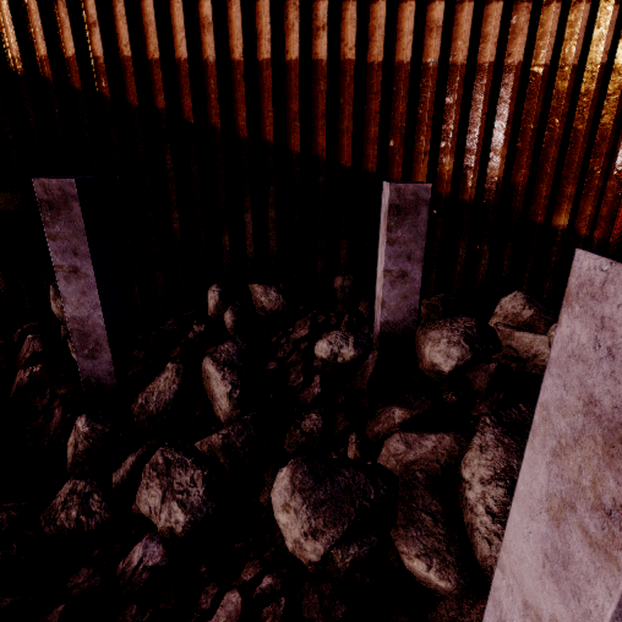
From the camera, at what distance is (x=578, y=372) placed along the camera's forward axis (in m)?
1.35

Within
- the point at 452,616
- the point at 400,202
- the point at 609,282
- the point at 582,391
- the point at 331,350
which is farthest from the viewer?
the point at 331,350

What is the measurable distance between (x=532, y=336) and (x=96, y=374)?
6.98 metres

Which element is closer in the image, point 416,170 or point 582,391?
point 582,391

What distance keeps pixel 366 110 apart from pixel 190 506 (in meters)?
7.14

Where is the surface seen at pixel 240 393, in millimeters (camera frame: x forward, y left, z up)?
(5852, 1045, -1234)

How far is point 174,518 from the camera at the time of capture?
14.7 feet

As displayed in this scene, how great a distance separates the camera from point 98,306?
6.30 metres

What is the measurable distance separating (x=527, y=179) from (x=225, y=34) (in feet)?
20.6

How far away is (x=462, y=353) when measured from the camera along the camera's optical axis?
5.23 m

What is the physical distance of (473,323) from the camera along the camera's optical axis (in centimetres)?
553

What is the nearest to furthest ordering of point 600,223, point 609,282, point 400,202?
point 609,282 → point 400,202 → point 600,223

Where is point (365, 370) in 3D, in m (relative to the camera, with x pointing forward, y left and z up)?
(6.37, -0.89, -0.98)

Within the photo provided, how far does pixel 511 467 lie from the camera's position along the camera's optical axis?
359 centimetres

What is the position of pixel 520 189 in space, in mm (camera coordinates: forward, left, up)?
(7732, -4198, 2429)

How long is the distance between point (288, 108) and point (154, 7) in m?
2.73

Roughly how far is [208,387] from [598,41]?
29.9 feet

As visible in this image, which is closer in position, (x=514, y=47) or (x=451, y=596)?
(x=451, y=596)

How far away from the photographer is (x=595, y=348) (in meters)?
1.26

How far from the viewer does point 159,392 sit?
6.39 metres

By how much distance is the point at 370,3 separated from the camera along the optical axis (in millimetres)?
6878

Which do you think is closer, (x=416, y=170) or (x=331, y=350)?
(x=331, y=350)

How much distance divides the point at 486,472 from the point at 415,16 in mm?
7372
